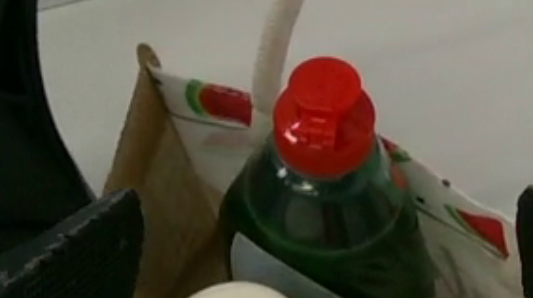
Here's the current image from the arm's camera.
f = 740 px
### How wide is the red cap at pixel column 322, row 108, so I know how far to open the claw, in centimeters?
around 2.9 cm

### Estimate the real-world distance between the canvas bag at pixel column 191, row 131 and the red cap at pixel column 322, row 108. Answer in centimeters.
around 11.5 cm

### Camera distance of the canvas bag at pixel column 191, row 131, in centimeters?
around 30.3 cm

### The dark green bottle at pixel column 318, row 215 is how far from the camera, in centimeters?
around 22.7 cm

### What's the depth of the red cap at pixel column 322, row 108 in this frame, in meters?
around 0.203 m

